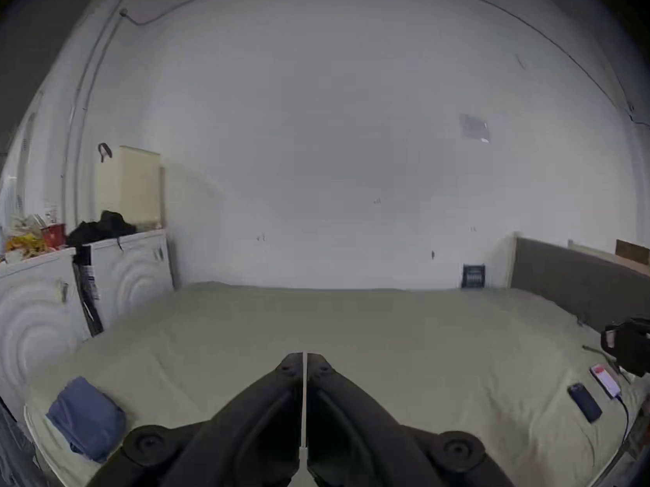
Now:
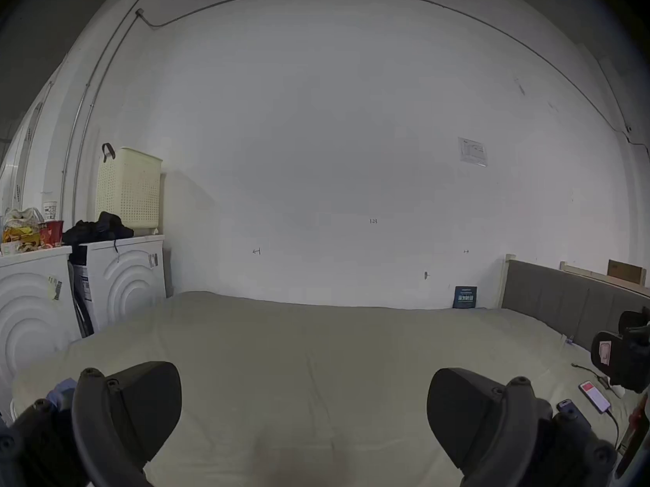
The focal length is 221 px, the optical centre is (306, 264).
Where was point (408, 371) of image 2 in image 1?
[416, 352]
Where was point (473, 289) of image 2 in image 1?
[482, 268]
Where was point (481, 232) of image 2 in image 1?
[487, 209]
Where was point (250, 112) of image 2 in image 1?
[245, 100]
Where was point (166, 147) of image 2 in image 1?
[163, 141]
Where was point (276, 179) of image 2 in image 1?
[275, 164]
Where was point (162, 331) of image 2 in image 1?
[170, 323]
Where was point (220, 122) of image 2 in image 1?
[216, 112]
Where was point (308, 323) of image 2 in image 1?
[315, 307]
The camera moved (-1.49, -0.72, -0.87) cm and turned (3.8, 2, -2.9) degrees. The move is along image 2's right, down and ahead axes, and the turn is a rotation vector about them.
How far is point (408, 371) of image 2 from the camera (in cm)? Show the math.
In image 1: (416, 352)
Lens distortion: too large to triangulate
Depth ≈ 55.5 cm
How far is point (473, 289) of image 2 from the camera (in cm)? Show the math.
In image 1: (482, 268)
Lens distortion: too large to triangulate
Depth ≈ 112.8 cm
